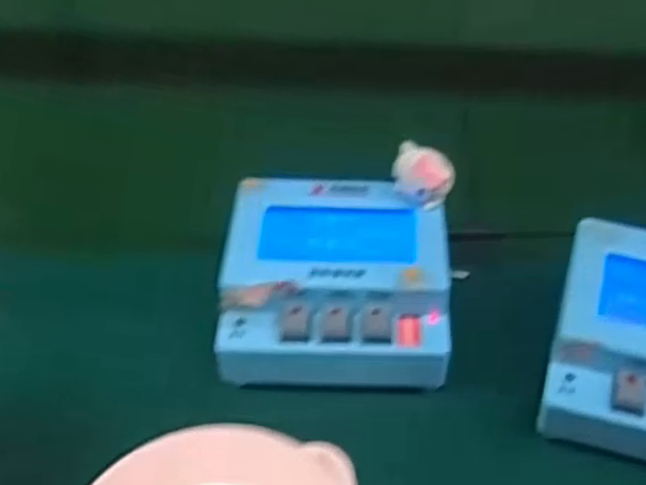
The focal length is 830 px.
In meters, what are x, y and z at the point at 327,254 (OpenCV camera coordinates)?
(0.002, 0.005, 0.385)

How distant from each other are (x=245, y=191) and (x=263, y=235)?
1.29 inches

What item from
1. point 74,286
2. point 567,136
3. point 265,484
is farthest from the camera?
point 567,136

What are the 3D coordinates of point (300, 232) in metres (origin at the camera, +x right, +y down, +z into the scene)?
(-0.010, -0.005, 0.396)

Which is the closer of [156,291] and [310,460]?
[310,460]

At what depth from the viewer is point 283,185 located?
1.366 feet

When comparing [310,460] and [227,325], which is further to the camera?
[227,325]

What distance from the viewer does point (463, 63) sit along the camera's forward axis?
1.800 ft

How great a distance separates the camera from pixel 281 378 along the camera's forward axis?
0.38m

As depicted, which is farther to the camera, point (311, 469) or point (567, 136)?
point (567, 136)

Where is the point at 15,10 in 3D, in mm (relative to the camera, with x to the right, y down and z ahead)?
(-274, -207, 768)

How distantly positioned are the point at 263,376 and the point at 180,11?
491mm

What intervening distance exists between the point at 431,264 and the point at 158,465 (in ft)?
0.48

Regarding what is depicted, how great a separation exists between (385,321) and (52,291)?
240 millimetres

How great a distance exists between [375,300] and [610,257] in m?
0.11

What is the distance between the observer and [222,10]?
0.77 m

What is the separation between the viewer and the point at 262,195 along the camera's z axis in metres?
0.41

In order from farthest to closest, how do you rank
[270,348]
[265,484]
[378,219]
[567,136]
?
[567,136], [378,219], [270,348], [265,484]

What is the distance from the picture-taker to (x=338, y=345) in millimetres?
364

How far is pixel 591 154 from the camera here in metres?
0.57

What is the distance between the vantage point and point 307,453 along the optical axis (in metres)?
0.31

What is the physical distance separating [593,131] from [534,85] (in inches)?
2.04

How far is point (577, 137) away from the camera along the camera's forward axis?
0.57m
